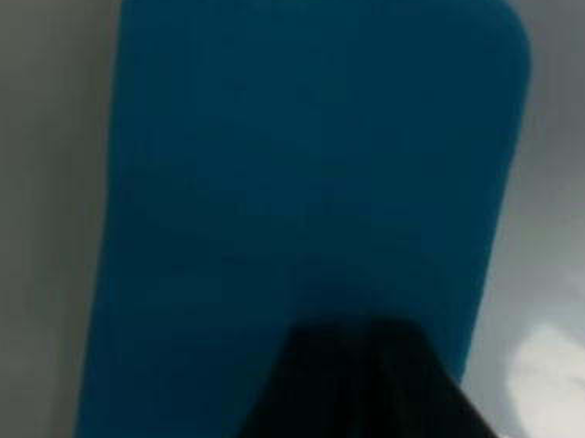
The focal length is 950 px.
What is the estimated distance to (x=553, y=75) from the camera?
14.7cm

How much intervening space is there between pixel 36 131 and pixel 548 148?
0.081 meters

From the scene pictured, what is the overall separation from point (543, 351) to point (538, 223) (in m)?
0.022

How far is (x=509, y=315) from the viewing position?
0.156 meters

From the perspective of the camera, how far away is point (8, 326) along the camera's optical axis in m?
0.159

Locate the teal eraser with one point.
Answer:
[304, 147]

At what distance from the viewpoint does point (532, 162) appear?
150mm

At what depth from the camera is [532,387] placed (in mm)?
158

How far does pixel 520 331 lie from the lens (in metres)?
0.156

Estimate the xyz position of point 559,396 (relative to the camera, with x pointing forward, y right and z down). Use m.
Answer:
(0.159, 0.044, 0.030)

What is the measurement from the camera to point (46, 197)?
0.505 feet

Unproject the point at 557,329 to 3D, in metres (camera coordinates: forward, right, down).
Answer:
(0.156, 0.044, 0.018)

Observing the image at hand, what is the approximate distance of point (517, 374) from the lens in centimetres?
15.8
